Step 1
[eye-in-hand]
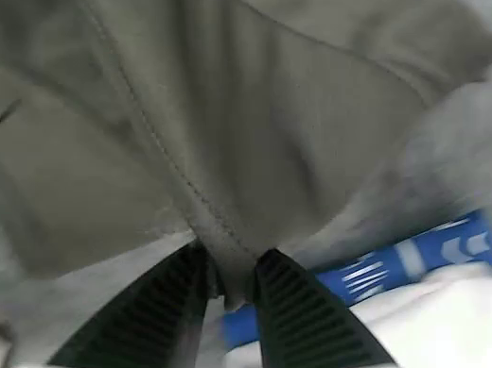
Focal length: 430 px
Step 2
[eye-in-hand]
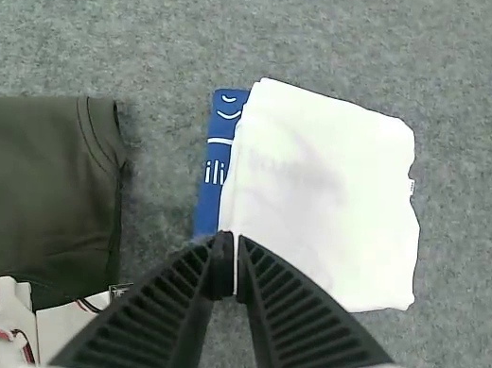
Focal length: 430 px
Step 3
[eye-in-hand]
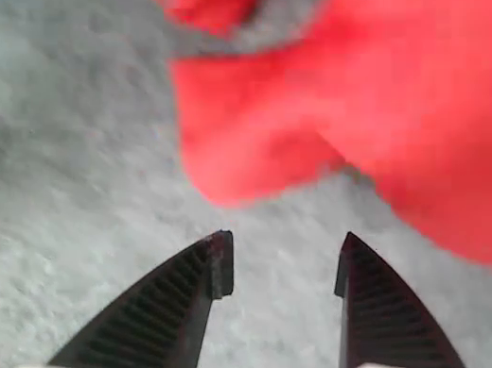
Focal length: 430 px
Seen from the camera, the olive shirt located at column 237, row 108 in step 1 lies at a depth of 204 mm.
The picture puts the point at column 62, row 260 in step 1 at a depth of 243 mm.
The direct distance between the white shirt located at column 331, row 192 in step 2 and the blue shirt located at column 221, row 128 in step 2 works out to 104 mm.
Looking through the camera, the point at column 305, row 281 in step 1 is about 111 mm away.
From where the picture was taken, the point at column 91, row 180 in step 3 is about 178 mm away.
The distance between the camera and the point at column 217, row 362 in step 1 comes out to 282 mm.
